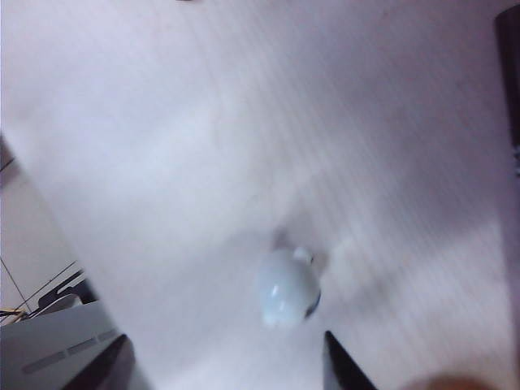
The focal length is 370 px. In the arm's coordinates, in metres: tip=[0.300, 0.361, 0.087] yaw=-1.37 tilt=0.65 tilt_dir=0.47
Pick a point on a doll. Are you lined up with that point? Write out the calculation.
Doll: pixel (288, 286)
Going straight down, the gripper lands at: (268, 298)
Gap right in the image ≈ 0.013 m
Gap up in the image ≈ 0.011 m
Image right, in the arm's axes = (cos(yaw), sin(yaw)) = (cos(-1.37), sin(-1.37)) = (0.199, -0.980)
Image up, in the arm's axes = (-sin(yaw), cos(yaw)) = (0.980, 0.199)
Move = gap right × image right + gap up × image up = 0.013 × (0.199, -0.980) + 0.011 × (0.980, 0.199) = (0.013, -0.011) m
Goal = tip + move = (0.300, 0.361) + (0.013, -0.011) = (0.313, 0.350) m
Distance to move = √(0.013² + (-0.011)²) = 0.017 m
Lined up (within 0.02 m)? 0.017 < 0.02, so yes
